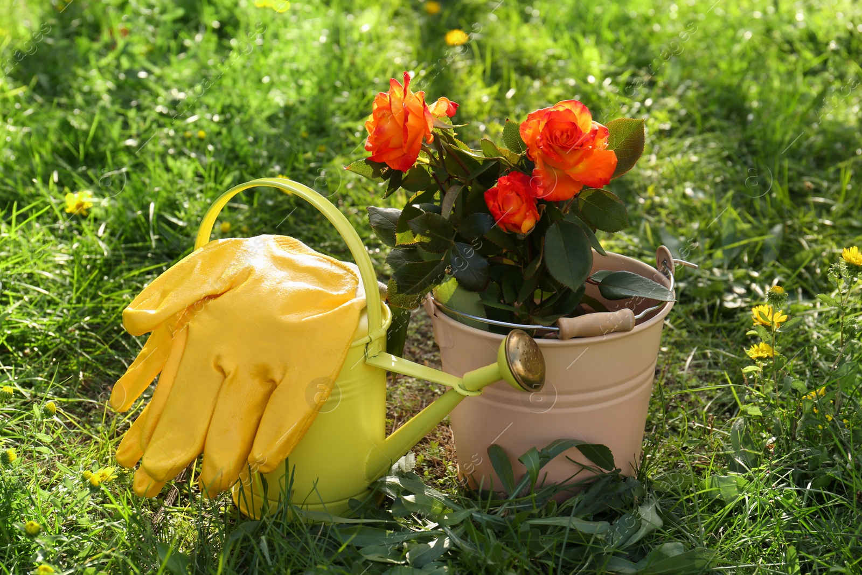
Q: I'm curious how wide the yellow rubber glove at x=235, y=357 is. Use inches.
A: Just about 6.8 in.
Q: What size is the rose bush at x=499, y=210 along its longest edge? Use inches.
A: Looks like 11.1 in.
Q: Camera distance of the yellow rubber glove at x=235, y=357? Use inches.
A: It's about 34.1 in away.
